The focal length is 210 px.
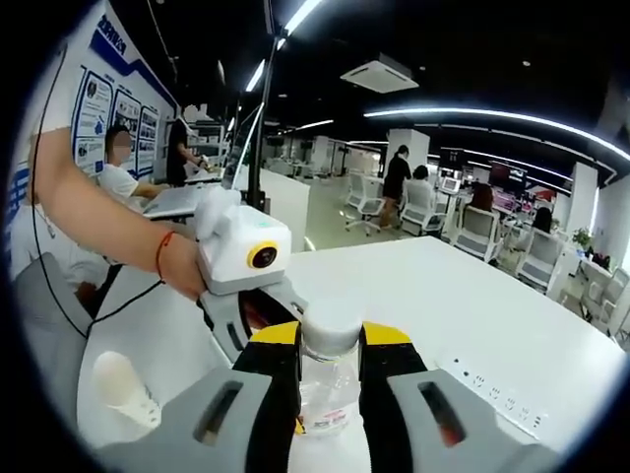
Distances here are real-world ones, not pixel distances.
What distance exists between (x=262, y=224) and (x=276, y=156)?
5393 millimetres

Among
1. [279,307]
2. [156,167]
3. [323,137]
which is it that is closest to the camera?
[279,307]

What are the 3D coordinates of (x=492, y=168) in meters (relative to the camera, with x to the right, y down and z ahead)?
(2.453, -0.902, 2.241)

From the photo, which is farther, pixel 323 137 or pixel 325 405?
pixel 323 137

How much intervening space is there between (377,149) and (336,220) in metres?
2.954

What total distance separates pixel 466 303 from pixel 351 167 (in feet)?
17.117

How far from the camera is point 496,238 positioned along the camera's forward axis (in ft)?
5.430

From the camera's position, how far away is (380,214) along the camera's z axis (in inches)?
125.68

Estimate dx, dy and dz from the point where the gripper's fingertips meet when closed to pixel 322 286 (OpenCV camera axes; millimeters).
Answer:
(-20, 70, 319)

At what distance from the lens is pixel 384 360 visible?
70mm

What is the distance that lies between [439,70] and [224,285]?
3687 millimetres

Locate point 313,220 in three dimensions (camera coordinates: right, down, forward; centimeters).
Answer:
(-21.2, -14.8, 344.8)

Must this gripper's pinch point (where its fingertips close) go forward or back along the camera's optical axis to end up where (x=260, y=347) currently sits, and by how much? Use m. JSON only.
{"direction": "back", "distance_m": 0.051}

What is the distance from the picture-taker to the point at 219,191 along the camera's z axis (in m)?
0.146

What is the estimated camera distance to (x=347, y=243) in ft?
8.937

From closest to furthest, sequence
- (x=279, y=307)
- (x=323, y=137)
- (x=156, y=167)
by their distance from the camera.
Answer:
(x=279, y=307)
(x=156, y=167)
(x=323, y=137)

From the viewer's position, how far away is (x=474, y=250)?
1804mm

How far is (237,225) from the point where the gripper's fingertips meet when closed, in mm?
95

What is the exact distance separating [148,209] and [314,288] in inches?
17.47

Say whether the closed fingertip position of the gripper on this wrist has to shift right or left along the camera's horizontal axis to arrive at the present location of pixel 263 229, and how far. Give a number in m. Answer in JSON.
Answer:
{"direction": "left", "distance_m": 0.057}

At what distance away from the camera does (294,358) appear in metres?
0.073

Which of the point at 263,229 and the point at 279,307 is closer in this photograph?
the point at 263,229

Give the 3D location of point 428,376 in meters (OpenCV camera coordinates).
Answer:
(0.034, 0.050, 0.050)

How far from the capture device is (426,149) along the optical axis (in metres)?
4.970

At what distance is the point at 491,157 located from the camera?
377.3cm

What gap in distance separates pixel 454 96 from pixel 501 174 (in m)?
1.866

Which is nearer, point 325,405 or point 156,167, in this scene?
point 325,405
